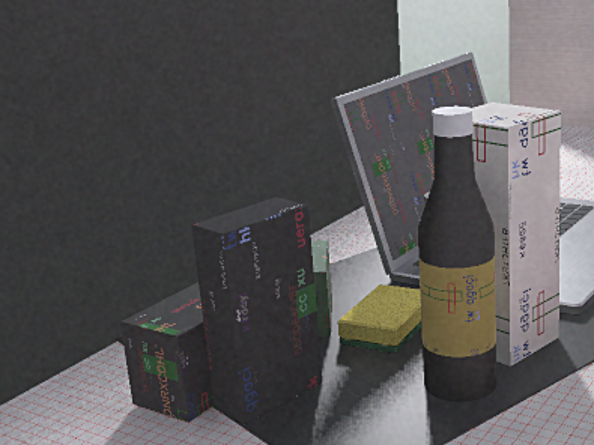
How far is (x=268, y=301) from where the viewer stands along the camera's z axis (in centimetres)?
71.9

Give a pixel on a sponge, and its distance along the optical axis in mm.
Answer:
[382,319], 830 mm

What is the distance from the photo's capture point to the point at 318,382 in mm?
774

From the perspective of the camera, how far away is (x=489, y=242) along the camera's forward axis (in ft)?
2.282

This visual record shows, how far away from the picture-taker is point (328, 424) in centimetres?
71.5

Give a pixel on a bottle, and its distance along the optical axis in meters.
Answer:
(457, 269), 0.692 meters

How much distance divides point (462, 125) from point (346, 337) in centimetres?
25.5

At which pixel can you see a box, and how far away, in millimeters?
(259, 307), 714 millimeters

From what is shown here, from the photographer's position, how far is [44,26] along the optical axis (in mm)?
1091

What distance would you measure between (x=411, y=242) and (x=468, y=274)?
315 millimetres

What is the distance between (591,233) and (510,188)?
1.143ft

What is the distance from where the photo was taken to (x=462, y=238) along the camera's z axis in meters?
0.684

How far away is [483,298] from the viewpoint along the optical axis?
0.704 m

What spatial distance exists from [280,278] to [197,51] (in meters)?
0.661

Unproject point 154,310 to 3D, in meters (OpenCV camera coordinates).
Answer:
(-0.117, 0.072, 0.766)

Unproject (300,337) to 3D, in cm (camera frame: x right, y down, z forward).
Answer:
(0.3, 9.4, 75.0)

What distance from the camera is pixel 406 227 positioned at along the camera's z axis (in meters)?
1.005
